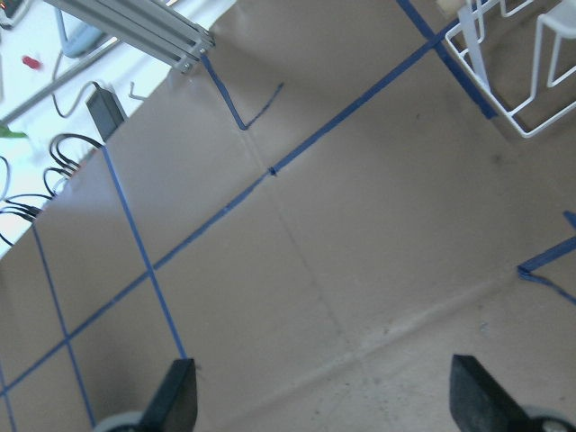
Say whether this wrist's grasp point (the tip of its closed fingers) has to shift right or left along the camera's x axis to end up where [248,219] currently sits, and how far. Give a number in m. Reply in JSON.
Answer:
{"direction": "left", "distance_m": 0.070}

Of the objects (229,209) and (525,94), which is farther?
(229,209)

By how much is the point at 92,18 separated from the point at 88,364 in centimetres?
56.8

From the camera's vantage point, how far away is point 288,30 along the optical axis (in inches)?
21.19

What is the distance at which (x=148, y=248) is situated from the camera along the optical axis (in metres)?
0.66

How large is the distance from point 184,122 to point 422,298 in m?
0.42

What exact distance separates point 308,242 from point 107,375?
45.1 centimetres

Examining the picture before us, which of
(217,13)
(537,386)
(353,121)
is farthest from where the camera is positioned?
(217,13)

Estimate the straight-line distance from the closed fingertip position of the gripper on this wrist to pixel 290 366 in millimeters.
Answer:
371

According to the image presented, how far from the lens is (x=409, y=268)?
43.7cm

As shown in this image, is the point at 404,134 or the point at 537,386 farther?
the point at 404,134

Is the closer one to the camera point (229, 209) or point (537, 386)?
point (537, 386)

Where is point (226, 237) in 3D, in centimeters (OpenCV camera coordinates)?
(-9.2, 3.3, 57.4)

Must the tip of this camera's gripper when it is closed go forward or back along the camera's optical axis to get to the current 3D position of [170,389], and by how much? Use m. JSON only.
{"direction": "back", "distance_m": 0.037}

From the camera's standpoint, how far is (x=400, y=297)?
0.44 metres

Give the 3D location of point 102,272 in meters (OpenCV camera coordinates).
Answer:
(-0.331, 0.102, 0.721)

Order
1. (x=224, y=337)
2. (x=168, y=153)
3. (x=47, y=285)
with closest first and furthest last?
1. (x=224, y=337)
2. (x=168, y=153)
3. (x=47, y=285)

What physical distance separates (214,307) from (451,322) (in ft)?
1.03

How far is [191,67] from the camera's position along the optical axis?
1.923 ft

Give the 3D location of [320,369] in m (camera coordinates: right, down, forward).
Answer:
(0.032, 0.182, 0.485)

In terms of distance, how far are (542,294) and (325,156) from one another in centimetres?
26.5

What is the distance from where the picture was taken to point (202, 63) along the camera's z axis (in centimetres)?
60.2

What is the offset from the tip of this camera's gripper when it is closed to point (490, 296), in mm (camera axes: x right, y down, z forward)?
(177, 19, 234)

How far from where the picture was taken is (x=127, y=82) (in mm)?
876

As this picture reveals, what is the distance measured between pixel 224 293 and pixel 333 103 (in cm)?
28.9

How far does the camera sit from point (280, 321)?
0.52m

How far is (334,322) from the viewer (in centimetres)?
47.9
